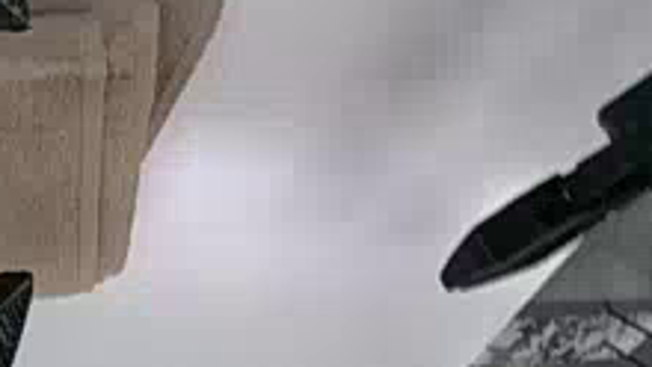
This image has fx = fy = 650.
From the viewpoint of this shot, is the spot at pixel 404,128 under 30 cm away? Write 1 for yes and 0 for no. 0
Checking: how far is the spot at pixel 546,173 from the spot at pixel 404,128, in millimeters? Roughly 190 mm.
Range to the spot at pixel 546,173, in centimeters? Estimated at 59.0 cm.
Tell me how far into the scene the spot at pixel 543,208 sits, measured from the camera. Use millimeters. Looks like 387 mm.
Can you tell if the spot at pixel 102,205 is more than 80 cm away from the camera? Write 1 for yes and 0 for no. 0
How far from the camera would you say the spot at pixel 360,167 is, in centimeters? Maybe 47.1 cm.
